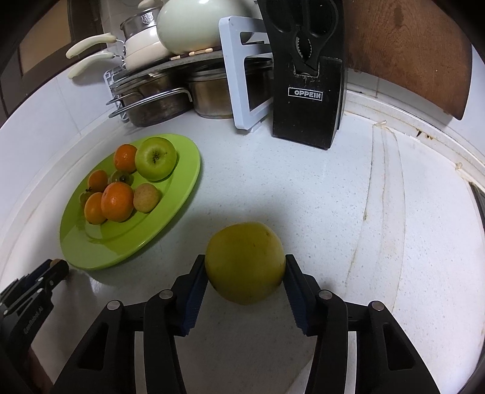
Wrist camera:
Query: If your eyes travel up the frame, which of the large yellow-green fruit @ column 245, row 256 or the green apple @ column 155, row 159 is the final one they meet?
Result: The green apple
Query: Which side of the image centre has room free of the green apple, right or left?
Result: Right
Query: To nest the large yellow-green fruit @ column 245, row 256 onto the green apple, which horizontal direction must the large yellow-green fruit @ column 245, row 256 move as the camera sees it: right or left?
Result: Left
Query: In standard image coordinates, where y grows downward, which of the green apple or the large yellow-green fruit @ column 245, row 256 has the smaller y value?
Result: The green apple
